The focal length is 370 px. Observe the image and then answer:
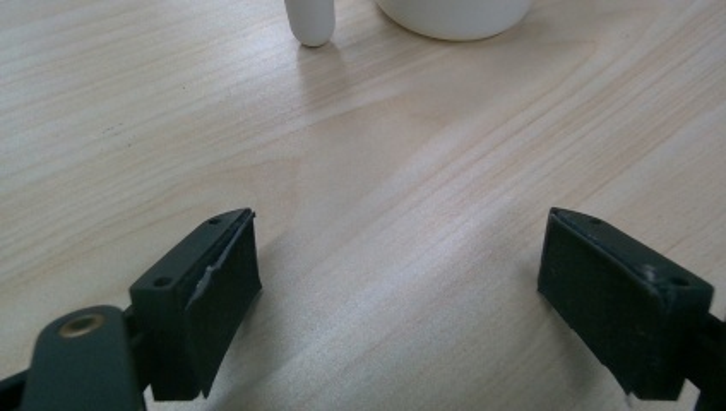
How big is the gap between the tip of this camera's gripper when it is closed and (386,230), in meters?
0.003

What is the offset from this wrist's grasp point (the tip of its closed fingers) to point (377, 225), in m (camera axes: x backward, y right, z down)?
(-0.001, -0.005, -0.001)

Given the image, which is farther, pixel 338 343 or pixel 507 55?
pixel 507 55

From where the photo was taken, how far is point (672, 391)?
0.064 meters

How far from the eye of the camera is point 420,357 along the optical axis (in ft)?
0.317

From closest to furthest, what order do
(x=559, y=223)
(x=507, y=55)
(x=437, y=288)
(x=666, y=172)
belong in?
1. (x=559, y=223)
2. (x=437, y=288)
3. (x=666, y=172)
4. (x=507, y=55)

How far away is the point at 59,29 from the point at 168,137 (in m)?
0.083

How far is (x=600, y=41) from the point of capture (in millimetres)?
156

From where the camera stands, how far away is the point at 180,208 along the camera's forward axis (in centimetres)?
11.6

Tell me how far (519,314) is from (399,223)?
0.042m

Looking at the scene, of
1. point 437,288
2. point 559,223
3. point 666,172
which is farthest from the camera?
point 666,172

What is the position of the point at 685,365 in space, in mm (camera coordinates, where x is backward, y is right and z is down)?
(-62, 54, 27)

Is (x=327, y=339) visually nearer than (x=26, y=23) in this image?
Yes

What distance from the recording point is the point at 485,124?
5.27 inches

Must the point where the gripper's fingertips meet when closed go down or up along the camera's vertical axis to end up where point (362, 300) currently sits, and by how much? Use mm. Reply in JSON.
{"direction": "down", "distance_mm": 19}

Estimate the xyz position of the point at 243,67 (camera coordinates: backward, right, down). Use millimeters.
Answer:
(-146, -47, -54)

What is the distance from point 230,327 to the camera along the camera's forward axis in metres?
0.077

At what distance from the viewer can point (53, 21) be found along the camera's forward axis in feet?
0.517

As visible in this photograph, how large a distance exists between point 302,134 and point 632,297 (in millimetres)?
103

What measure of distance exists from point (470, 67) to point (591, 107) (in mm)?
48

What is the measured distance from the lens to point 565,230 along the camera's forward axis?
81 millimetres

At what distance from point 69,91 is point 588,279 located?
7.02 inches

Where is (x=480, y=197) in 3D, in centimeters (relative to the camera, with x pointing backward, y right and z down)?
(-12.0, 3.8, -0.3)

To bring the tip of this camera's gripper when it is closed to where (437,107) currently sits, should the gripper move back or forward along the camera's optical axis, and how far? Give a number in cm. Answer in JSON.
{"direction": "forward", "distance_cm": 2.4}

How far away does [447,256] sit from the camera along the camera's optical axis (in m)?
0.110

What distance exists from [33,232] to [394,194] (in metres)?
0.110

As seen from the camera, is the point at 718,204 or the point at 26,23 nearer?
the point at 718,204
